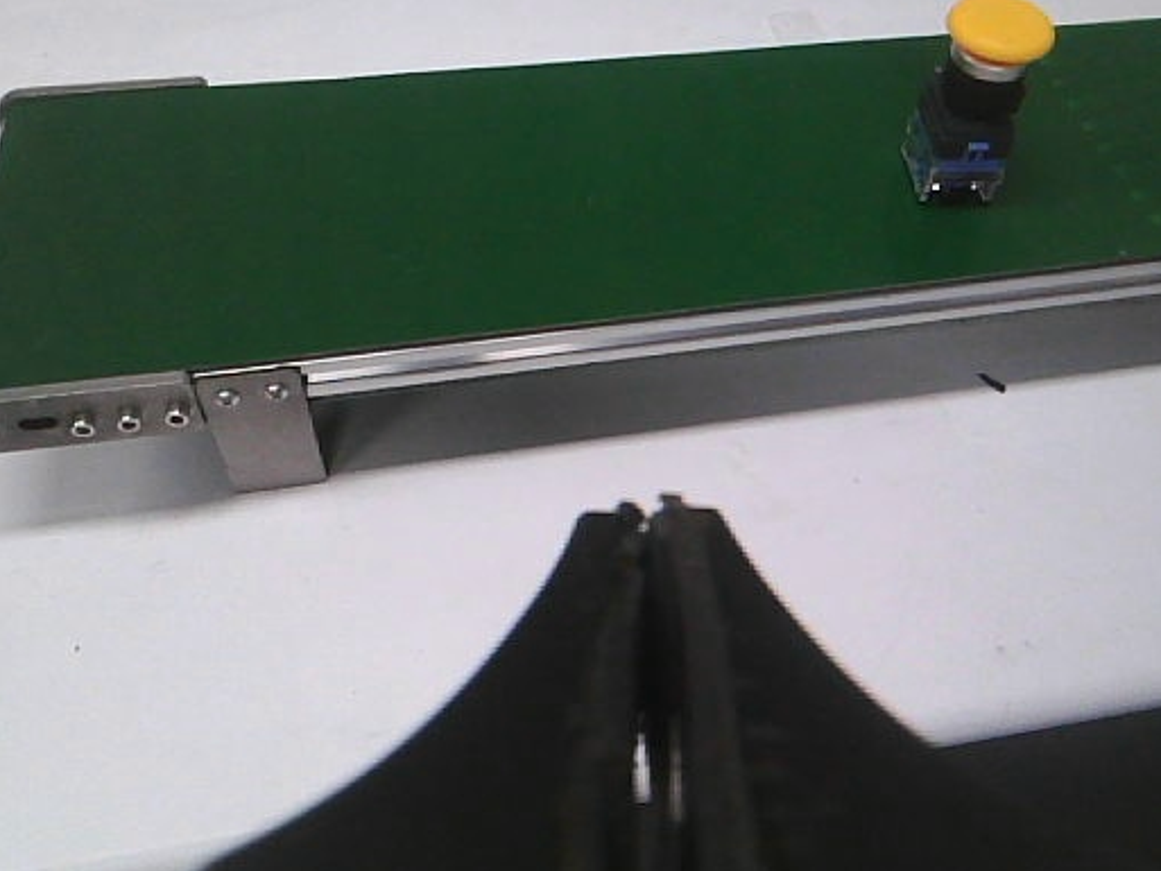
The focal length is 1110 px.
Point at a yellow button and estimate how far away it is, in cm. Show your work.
Pixel: (999, 28)
Opposite edges: (949, 29), (1053, 29)
Size in the image = 1053 - 949 = 104 px
True size ~ 3.6 cm
Distance from the camera = focal length * true size / size in the image = 1110 * 3.6 / 104 = 38.4 cm
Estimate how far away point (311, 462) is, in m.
0.408
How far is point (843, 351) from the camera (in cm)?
47.9
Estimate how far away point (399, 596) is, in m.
0.393
